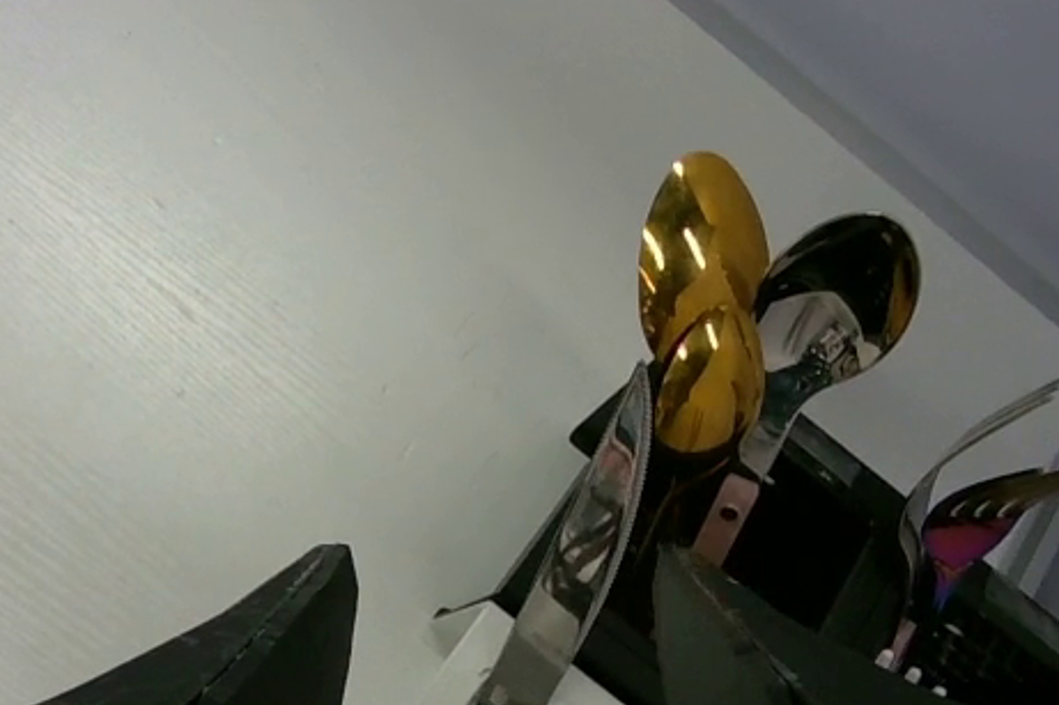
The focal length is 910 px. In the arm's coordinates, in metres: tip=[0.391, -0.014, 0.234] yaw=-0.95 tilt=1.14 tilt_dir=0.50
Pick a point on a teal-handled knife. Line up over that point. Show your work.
Teal-handled knife: at (577, 575)
Spot straight below the gripper: (365, 641)
Gap right in the image ≈ 0.037 m
Gap up in the image ≈ 0.008 m
Image right, in the arm's axes = (cos(yaw), sin(yaw)) = (cos(-0.95), sin(-0.95)) = (0.582, -0.813)
Image up, in the arm's axes = (-sin(yaw), cos(yaw)) = (0.813, 0.582)
Move = gap right · image right + gap up · image up = 0.037 · (0.582, -0.813) + 0.008 · (0.813, 0.582) = (0.028, -0.025) m
New position = tip + move = (0.391, -0.014) + (0.028, -0.025) = (0.419, -0.039) m
Length of the move = √(0.028² + (-0.025)²) = 0.038 m
Lined up to begin with (within 0.02 m)? 0.038 ≥ 0.02, so no
